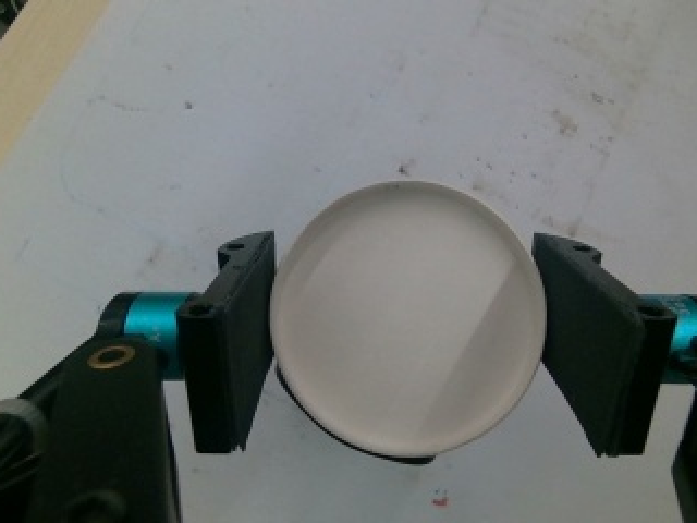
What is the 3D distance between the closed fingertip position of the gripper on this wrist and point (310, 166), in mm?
220

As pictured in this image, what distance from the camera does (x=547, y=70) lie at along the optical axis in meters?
0.323

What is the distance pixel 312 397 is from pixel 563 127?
0.989ft

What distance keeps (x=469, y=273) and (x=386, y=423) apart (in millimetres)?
30

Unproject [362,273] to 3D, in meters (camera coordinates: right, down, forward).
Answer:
(0.003, 0.002, 0.085)

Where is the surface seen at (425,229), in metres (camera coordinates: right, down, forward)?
(0.014, -0.006, 0.084)

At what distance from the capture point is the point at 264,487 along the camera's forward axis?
0.947ft

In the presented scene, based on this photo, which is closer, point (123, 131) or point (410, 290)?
point (410, 290)

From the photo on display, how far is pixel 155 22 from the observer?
338 millimetres

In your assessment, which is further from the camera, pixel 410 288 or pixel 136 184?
pixel 136 184

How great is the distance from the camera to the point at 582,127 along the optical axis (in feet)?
1.038

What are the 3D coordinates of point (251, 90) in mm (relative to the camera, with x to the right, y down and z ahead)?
(-67, -118, 328)

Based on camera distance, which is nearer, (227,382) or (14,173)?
(227,382)

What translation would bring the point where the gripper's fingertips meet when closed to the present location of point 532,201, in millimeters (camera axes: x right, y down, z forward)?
(109, -47, 197)

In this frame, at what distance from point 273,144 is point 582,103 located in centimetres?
21.4

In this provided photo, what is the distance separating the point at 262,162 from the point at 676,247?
279mm

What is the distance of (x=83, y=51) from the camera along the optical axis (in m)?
0.336

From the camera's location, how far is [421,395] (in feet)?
0.272

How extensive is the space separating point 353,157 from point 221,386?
0.858ft

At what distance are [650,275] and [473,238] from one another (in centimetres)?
27.8

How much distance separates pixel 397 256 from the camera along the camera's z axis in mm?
84

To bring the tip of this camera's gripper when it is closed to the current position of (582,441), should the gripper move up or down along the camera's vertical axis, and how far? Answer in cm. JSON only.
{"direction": "down", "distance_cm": 10.4}

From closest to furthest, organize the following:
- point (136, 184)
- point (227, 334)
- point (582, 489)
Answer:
point (227, 334)
point (582, 489)
point (136, 184)

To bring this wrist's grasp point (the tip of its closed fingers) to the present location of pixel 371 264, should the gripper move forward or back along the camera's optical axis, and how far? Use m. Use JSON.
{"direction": "back", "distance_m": 0.028}

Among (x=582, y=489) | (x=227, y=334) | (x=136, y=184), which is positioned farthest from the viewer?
(x=136, y=184)

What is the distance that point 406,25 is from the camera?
332mm

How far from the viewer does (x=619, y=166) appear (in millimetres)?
312
